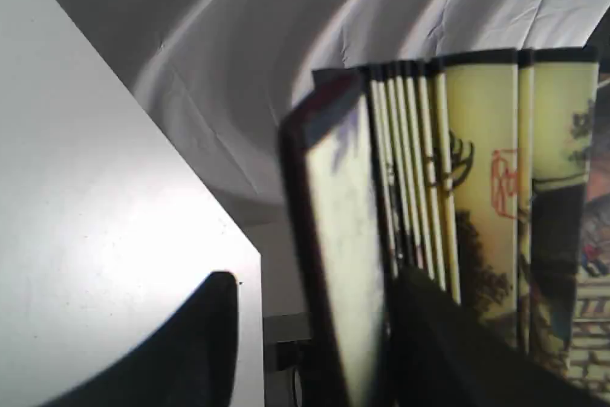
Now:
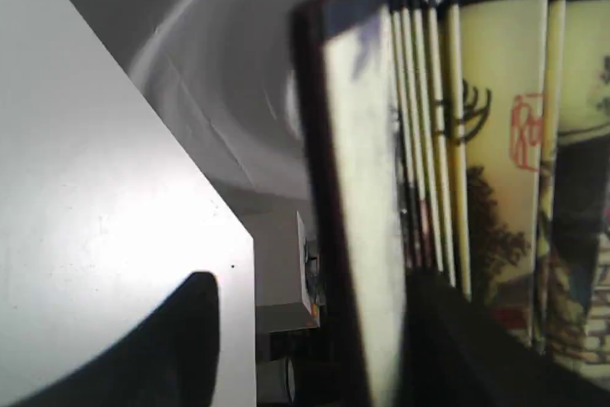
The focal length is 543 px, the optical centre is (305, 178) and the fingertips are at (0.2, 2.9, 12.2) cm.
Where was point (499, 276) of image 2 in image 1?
[487, 313]
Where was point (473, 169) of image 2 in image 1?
[461, 212]
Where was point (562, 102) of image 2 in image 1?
[536, 156]
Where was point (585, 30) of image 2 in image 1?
[555, 90]
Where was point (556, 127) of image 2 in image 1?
[530, 179]
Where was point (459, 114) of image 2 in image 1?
[447, 169]
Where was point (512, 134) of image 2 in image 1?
[493, 184]
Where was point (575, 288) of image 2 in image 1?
[555, 323]
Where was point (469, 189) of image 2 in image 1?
[458, 234]
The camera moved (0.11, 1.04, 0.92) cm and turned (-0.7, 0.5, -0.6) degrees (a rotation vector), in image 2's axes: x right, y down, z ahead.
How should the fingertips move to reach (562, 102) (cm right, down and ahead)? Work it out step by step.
Match in image 1: (536, 156)
Lens distortion: small
Without the rotation = (536, 156) rotated by (0.7, -0.5, 0.6) degrees = (531, 152)
Shift in y = 152 - 102 = 50 px
Pixels from centre = 152 - 178 = -26 px
Depth = (focal length · move down - pixels from centre · move ahead) / shift = (543 · 1.04 - (-26) · 0.92) / 50 = (564.72 - (-23.92)) / 50 = 588.64 / 50 = 11.8 cm
Right of the camera = (x - centre x) · depth / focal length = (562 - 305) · 11.8 / 543 = 5.6 cm
Down from the camera = (y - centre y) · depth / focal length = (102 - 178) · 11.8 / 543 = -1.7 cm
Offset = (right, down, depth) - fingertips = (5.6, -1.7, 11.8) - (0.2, 2.9, 12.2) = (5.4, -4.6, -0.4) cm
Would the fingertips close on that exact spot? no
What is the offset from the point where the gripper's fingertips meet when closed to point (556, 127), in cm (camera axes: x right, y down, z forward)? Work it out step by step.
Match in image 1: (530, 179)
Lens distortion: small
Without the rotation = (530, 179) rotated by (0.7, -0.5, 0.6) degrees = (524, 175)
Shift in y = 175 - 127 = 48 px
Pixels from centre = 175 - 178 = -3 px
Depth = (focal length · move down - pixels from centre · move ahead) / shift = (543 · 1.04 - (-3) · 0.92) / 48 = (564.72 - (-2.76)) / 48 = 567.48 / 48 = 11.8 cm
Right of the camera = (x - centre x) · depth / focal length = (556 - 305) · 11.8 / 543 = 5.5 cm
Down from the camera = (y - centre y) · depth / focal length = (127 - 178) · 11.8 / 543 = -1.1 cm
Offset = (right, down, depth) - fingertips = (5.5, -1.1, 11.8) - (0.2, 2.9, 12.2) = (5.3, -4.0, -0.4) cm
Would the fingertips close on that exact spot? no
